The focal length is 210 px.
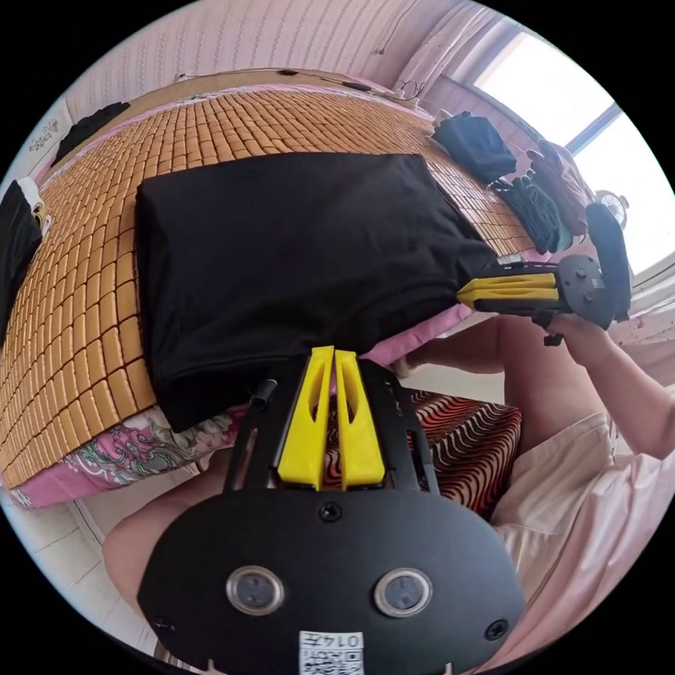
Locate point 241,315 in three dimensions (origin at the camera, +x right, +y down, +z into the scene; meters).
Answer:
(-0.086, -0.020, 0.176)

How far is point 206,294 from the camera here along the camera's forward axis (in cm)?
17.0

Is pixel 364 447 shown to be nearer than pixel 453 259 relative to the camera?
Yes

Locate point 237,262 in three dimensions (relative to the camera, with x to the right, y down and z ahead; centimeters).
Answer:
(-9.2, -7.0, 17.5)

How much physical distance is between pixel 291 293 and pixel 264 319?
0.03 meters

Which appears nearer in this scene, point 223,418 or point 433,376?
point 223,418

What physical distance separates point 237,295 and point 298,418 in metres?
0.14

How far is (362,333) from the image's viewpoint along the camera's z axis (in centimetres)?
19.8

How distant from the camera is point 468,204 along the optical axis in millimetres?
388

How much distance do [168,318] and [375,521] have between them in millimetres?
216

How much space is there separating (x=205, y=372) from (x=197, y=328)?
42 millimetres

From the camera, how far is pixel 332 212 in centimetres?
21.3

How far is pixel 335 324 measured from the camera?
193 mm

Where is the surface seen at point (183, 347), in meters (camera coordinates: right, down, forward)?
(-0.138, 0.008, 0.156)

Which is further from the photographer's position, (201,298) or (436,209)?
(436,209)

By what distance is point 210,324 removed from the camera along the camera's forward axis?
6.69 inches

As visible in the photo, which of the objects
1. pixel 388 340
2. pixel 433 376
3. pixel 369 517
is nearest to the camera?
pixel 369 517

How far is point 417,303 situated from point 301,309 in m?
0.13

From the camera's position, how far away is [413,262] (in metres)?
0.23

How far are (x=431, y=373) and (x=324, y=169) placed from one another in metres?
0.90

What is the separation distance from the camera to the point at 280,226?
19.0 centimetres

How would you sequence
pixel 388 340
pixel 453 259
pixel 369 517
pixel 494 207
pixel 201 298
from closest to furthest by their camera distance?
1. pixel 369 517
2. pixel 201 298
3. pixel 388 340
4. pixel 453 259
5. pixel 494 207

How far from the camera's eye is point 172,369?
14.5 centimetres
